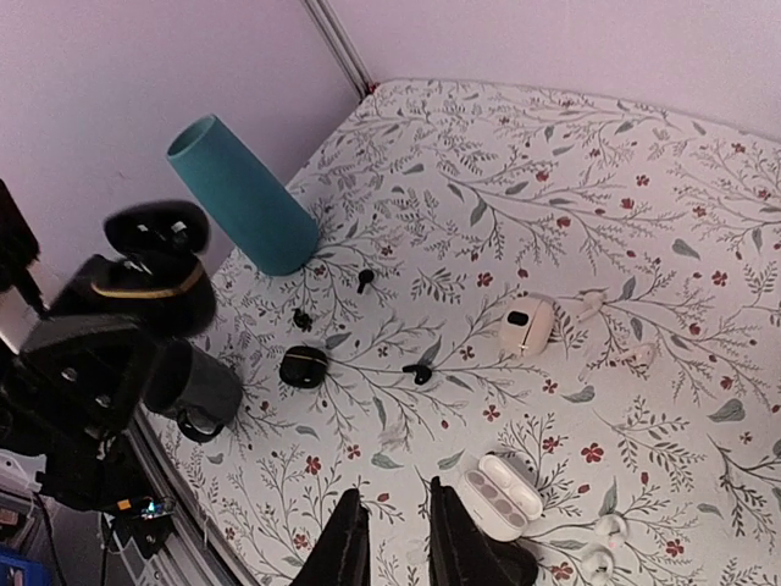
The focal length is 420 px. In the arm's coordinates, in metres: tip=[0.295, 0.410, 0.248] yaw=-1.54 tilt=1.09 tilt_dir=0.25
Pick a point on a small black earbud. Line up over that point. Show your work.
Small black earbud: at (424, 372)
Where the gripper would land: (520, 519)
Error right in the picture: about -0.072 m
Error up in the picture: about 0.139 m
Picture right, in the arm's axes = (cos(yaw), sin(yaw)) = (cos(-1.54), sin(-1.54)) = (0.031, -1.000)
Picture up, in the arm's axes = (-sin(yaw), cos(yaw)) = (1.000, 0.031)
Move = error right * picture right + error up * picture up = -0.072 * (0.031, -1.000) + 0.139 * (1.000, 0.031) = (0.137, 0.076) m
Goal = tip + move = (0.295, 0.410) + (0.137, 0.076) = (0.432, 0.486) m
Distance to move = sqrt(0.137^2 + 0.076^2) = 0.157 m
Lined up to begin with (within 0.02 m)? 0.157 >= 0.02, so no
